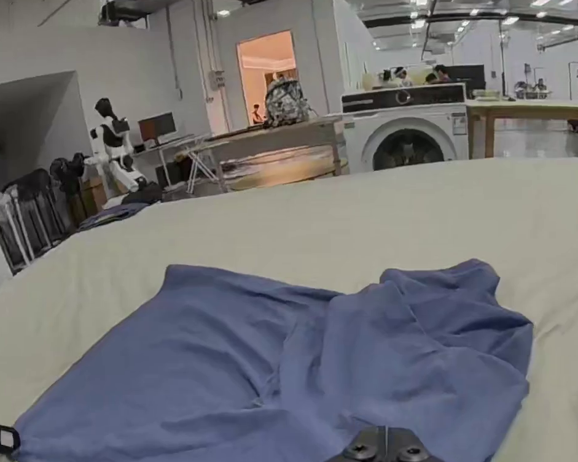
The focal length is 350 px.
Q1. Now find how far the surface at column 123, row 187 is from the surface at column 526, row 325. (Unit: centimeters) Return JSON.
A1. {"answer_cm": 461.1}

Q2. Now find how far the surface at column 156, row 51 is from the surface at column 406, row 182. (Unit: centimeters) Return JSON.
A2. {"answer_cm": 673.7}

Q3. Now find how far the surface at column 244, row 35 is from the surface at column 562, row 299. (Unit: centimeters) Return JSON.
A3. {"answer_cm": 729.3}

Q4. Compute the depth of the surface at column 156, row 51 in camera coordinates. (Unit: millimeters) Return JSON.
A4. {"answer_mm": 6008}

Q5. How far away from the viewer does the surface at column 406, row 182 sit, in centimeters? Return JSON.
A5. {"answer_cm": 94.4}

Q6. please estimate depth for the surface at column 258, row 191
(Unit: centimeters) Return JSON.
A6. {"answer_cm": 125.6}

